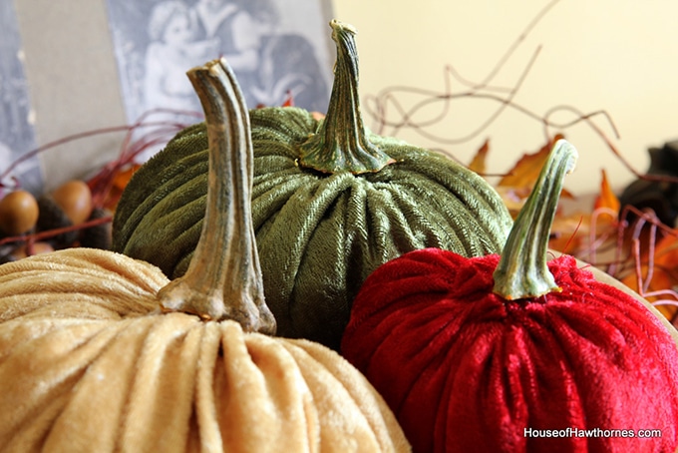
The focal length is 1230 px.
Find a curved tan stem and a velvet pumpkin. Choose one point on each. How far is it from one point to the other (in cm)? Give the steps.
Curved tan stem: at (224, 216), depth ~ 38.5 cm
Velvet pumpkin: at (316, 204), depth ~ 43.3 cm
Offset across the image ~ 2.8 cm
Depth offset = 43.3 - 38.5 = 4.8 cm
Distance = sqrt(offset across the image**2 + depth offset**2) = sqrt(2.8**2 + 4.8**2) = 5.6 cm
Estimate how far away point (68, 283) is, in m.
0.396
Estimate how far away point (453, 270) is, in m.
0.400
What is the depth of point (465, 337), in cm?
37.9
